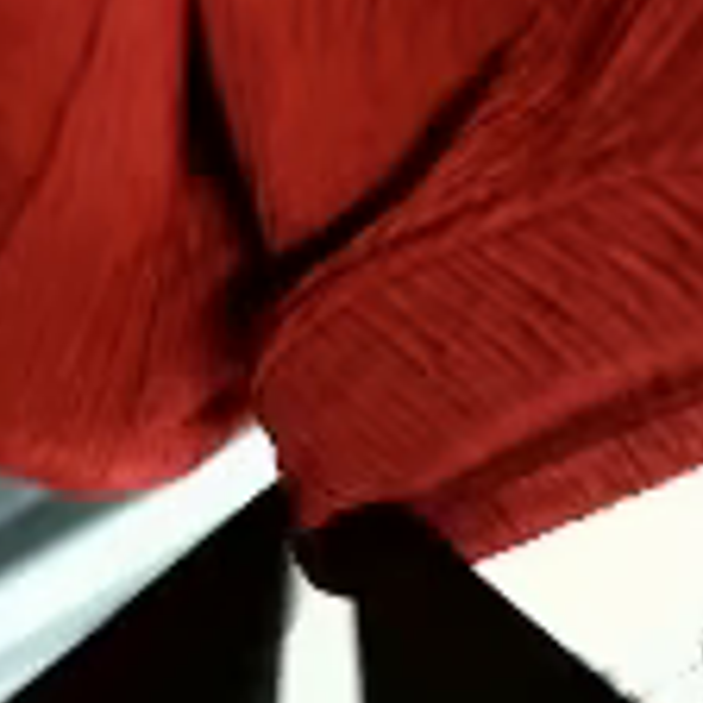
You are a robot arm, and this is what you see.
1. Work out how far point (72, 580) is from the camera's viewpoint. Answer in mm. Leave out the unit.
311
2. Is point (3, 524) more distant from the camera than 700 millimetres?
no
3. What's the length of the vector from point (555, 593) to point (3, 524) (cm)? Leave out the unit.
13.4
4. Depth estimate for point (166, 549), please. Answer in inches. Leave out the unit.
12.4
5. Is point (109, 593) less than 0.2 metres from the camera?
no
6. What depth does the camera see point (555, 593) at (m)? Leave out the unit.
0.359
